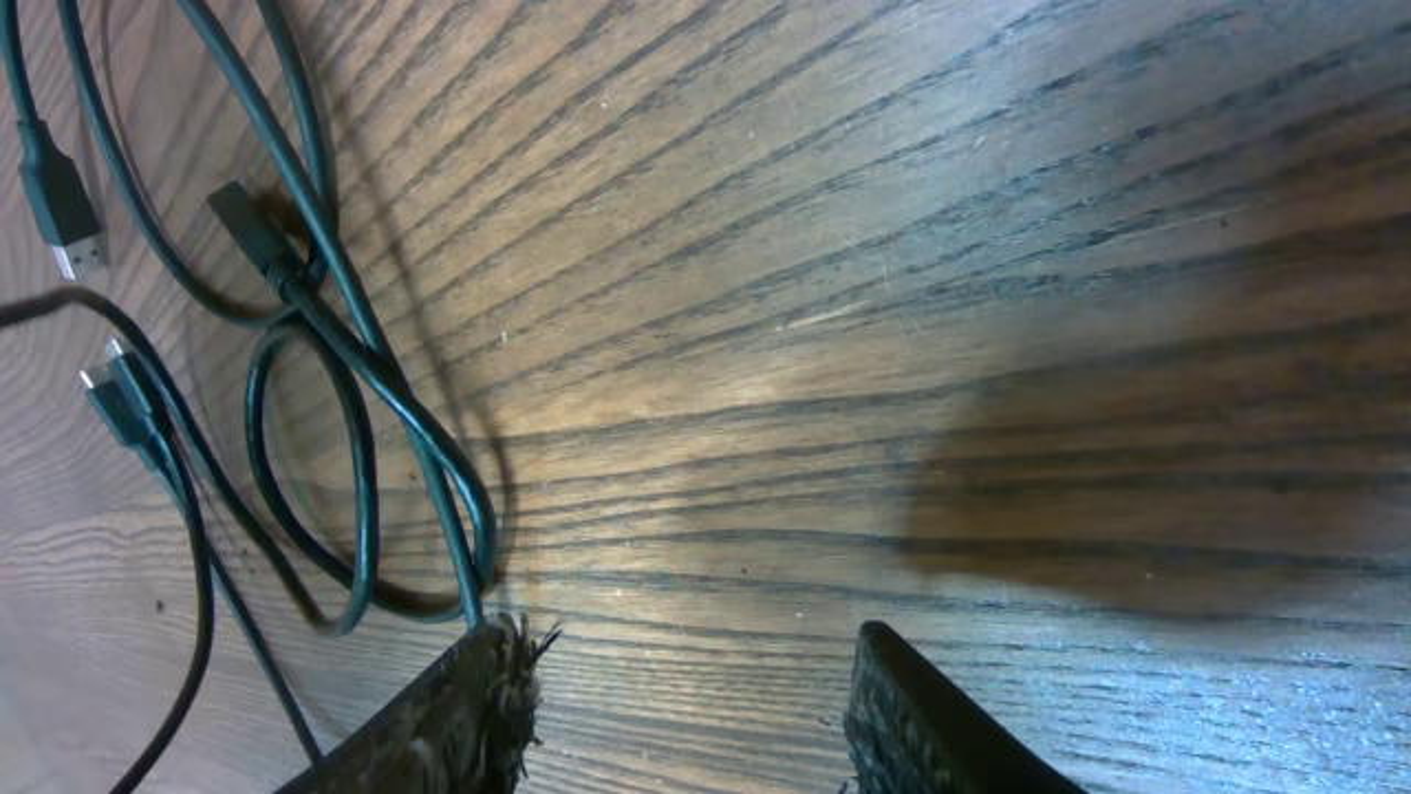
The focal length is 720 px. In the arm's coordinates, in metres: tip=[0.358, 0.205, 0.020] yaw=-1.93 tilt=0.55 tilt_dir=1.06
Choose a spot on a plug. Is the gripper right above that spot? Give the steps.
Plug: at (56, 195)
Going straight down, the gripper lands at: (791, 552)
Gap right in the picture: about -0.248 m
Gap up in the picture: about 0.047 m
Picture right, in the arm's axes = (cos(yaw), sin(yaw)) = (cos(-1.93), sin(-1.93)) = (-0.352, -0.936)
Picture up, in the arm's axes = (-sin(yaw), cos(yaw)) = (0.936, -0.352)
Move = gap right * picture right + gap up * picture up = -0.248 * (-0.352, -0.936) + 0.047 * (0.936, -0.352) = (0.131, 0.216) m
Target = tip + move = (0.358, 0.205) + (0.131, 0.216) = (0.489, 0.421) m
Distance to move = sqrt(0.131^2 + 0.216^2) = 0.253 m
Lined up (within 0.02 m)? 0.253 >= 0.02, so no
